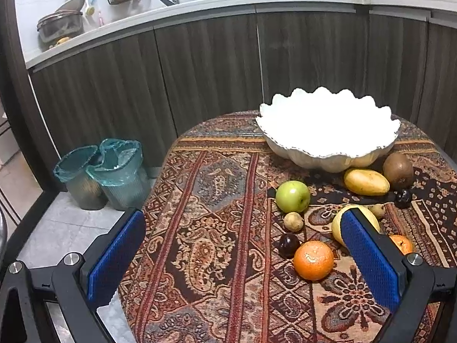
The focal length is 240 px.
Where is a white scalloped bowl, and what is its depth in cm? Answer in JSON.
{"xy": [325, 129], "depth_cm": 50.5}
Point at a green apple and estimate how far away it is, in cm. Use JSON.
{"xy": [291, 195], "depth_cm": 30.6}
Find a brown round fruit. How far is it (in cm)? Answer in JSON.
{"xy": [398, 169], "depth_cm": 30.6}
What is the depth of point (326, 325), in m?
0.175
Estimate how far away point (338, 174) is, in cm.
38.4
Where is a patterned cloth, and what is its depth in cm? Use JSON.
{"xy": [212, 303], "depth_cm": 21.4}
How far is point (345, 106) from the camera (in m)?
0.525
